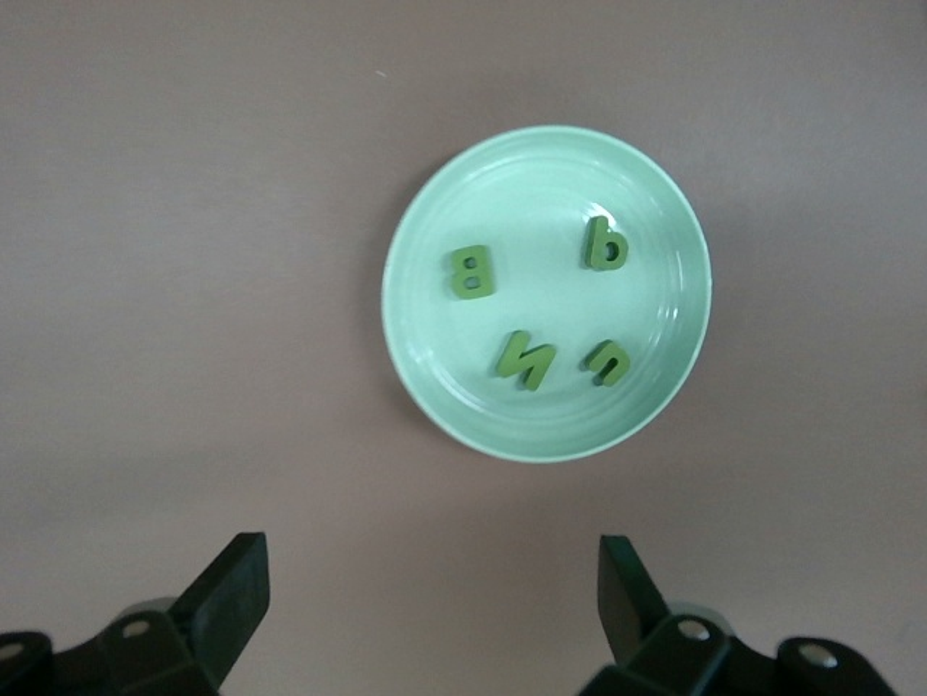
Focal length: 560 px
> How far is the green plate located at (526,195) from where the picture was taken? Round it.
Around 34 centimetres.
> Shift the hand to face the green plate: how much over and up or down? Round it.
Right 5 centimetres, up 14 centimetres.
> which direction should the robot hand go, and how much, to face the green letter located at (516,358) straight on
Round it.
Right 4 centimetres, up 4 centimetres.
